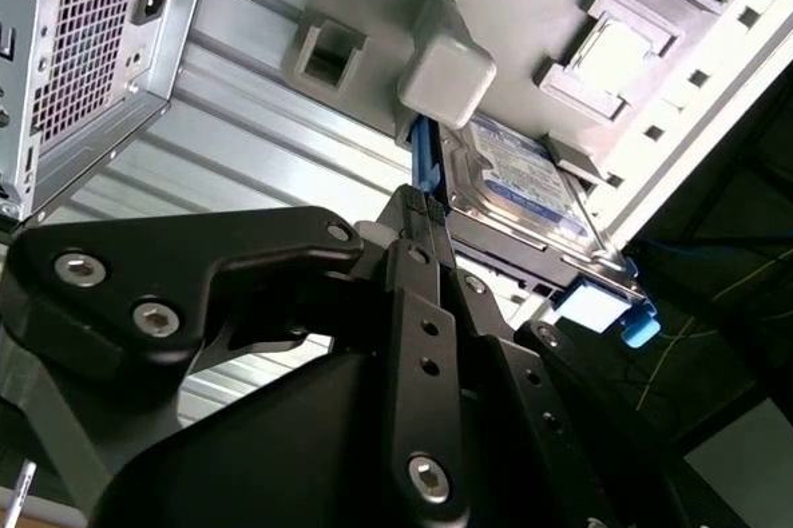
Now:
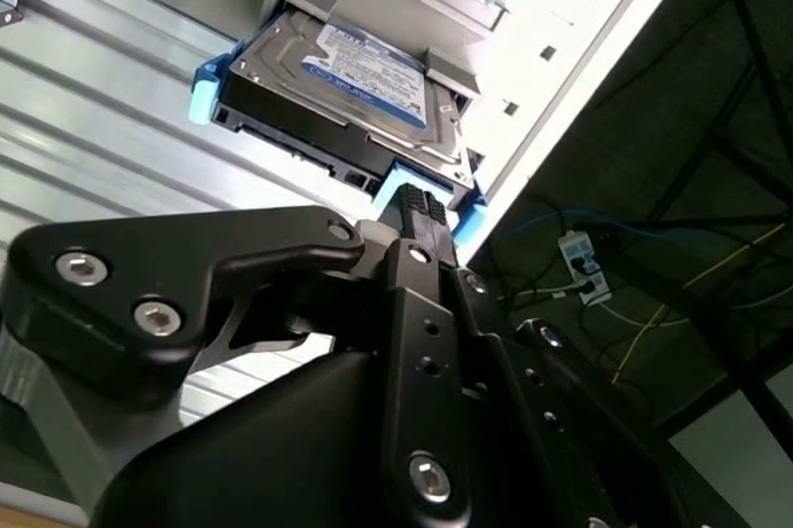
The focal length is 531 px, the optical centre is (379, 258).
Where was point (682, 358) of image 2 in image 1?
[709, 369]
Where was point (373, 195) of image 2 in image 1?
[555, 303]
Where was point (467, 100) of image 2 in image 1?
[591, 186]
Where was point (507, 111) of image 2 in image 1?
[611, 182]
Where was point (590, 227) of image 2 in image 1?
hidden
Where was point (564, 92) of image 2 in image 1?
[668, 168]
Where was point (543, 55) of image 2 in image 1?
[649, 134]
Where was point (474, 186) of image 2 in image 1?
[640, 292]
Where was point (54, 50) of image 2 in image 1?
[194, 133]
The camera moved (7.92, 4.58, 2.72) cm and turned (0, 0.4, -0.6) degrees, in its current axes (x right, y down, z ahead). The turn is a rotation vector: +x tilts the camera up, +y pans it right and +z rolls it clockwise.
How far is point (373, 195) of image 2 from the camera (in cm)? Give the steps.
Same point in image 1: (555, 303)
Lens distortion: small
Without the rotation = (555, 303) rotated by (0, -0.4, 0.6) degrees = (550, 305)
Parallax in x = 550 − 373 = 177 px
Pixels from centre = 550 − 379 = 171 px
Depth = (focal length × move right − pixels from centre × move ahead) / parallax = (531 × 7.92 − 171 × 2.72) / 177 = (4205.52 − 465.12) / 177 = 3740.4 / 177 = 21.1 cm
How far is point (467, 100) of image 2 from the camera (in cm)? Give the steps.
Same point in image 1: (591, 186)
Lens distortion: small
Without the rotation = (591, 186) rotated by (0, -0.4, 0.6) degrees = (587, 188)
Parallax in x = 587 − 467 = 120 px
Pixels from centre = 587 − 379 = 208 px
Depth = (focal length × move right − pixels from centre × move ahead) / parallax = (531 × 7.92 − 208 × 2.72) / 120 = (4205.52 − 565.76) / 120 = 3639.76 / 120 = 30.3 cm
